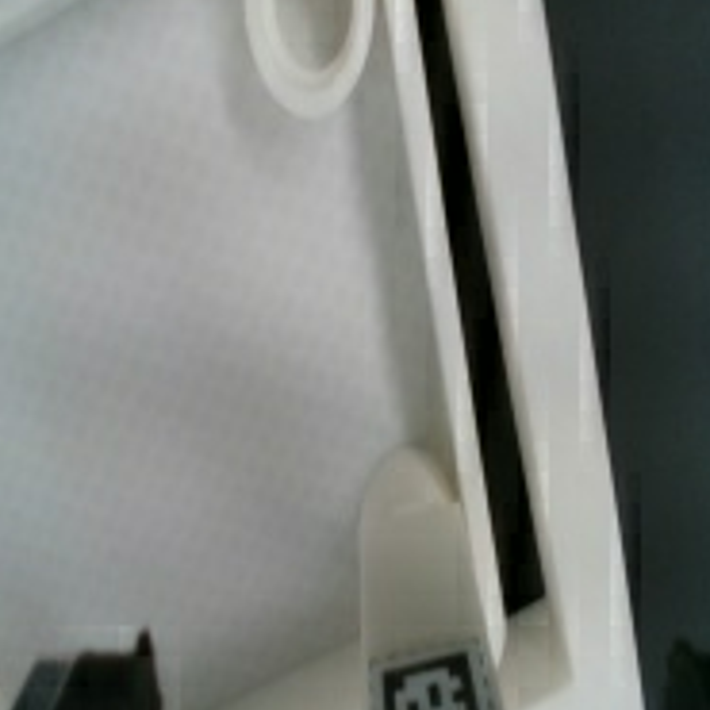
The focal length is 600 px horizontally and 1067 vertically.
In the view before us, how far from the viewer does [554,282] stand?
170mm

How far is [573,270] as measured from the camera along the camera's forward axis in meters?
0.17

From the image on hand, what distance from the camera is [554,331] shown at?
0.17 m

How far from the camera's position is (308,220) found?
19.4cm

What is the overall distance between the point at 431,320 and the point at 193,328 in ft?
0.26

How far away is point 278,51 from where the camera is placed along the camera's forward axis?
16.2 cm

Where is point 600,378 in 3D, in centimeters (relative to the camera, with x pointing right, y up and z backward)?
(8.5, -0.4, -20.7)

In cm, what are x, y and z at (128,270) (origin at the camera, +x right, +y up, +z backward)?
(-7.2, 1.5, -19.5)

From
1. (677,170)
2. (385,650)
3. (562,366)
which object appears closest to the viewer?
(385,650)

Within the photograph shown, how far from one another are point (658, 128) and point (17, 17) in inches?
7.33

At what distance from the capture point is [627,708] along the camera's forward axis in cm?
19.5

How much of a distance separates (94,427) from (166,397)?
0.082ft

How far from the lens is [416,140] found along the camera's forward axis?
169mm

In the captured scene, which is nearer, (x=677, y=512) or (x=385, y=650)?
(x=385, y=650)

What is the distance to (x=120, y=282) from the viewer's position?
195 mm

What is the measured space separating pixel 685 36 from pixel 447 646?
13.2cm

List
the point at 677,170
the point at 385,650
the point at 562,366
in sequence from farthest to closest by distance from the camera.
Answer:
1. the point at 677,170
2. the point at 562,366
3. the point at 385,650

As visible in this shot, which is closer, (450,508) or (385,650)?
(385,650)

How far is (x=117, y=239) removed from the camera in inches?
7.60

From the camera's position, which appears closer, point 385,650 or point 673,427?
point 385,650

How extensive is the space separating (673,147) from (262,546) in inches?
6.14

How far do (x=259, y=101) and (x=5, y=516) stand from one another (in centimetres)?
11.8

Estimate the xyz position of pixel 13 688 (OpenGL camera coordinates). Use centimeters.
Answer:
(-12.3, -6.8, -22.1)
